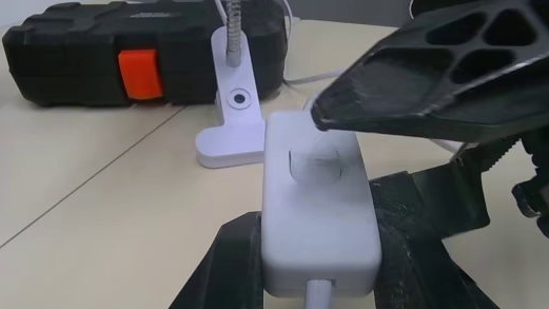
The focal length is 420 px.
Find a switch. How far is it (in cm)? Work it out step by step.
Position in the image: (314, 208)
Endpoints: (263, 273), (377, 273)
Size in pixels = 377 - 263 = 114 px
Physical size: about 2.2 cm
Depth = focal length * physical size / size in pixels = 420 * 2.2 / 114 = 8.1 cm
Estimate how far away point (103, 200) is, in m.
0.27
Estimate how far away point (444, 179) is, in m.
0.15
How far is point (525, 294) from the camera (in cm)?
19.8
